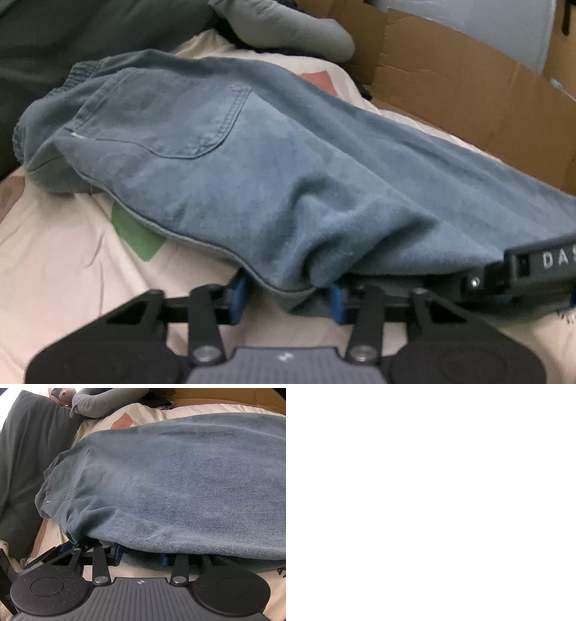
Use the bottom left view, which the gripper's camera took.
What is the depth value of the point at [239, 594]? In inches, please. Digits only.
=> 1.5
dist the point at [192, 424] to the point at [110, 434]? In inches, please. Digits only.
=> 7.2
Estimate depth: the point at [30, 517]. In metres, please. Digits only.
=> 0.394
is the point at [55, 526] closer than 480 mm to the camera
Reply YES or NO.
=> YES
